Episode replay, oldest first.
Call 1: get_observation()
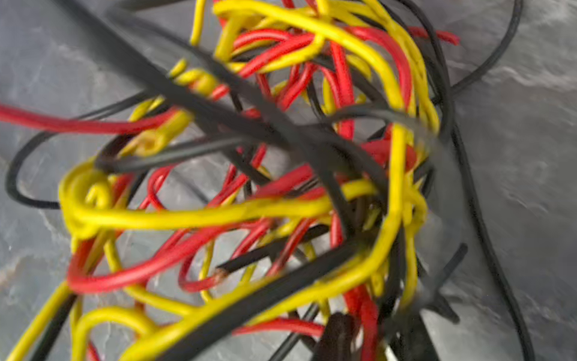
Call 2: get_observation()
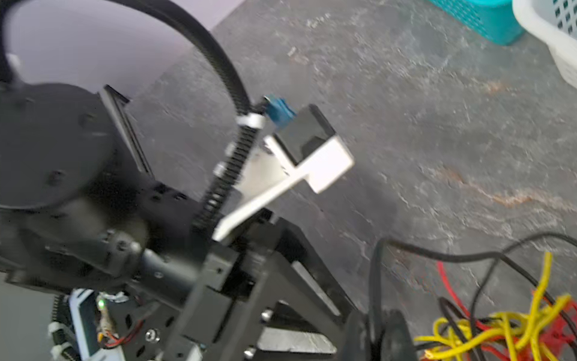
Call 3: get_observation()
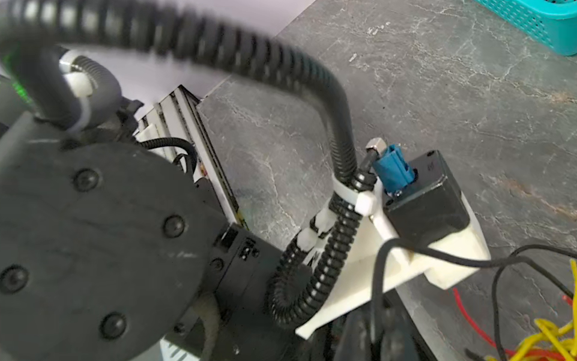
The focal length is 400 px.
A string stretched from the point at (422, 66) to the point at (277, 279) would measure 35.7 centimeters.
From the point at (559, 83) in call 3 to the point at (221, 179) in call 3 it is 43.1 centimeters.
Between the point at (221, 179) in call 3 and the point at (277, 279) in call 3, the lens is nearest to the point at (277, 279) in call 3.
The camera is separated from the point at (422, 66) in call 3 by 46.7 centimeters.
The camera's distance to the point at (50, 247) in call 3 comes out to 13.0 centimeters.
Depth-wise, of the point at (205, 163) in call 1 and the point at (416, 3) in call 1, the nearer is the point at (416, 3) in call 1.
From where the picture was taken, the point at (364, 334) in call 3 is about 8.6 centimeters away.
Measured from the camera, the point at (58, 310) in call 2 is 53.2 centimeters away.
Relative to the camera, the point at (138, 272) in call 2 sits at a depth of 26.9 centimeters.
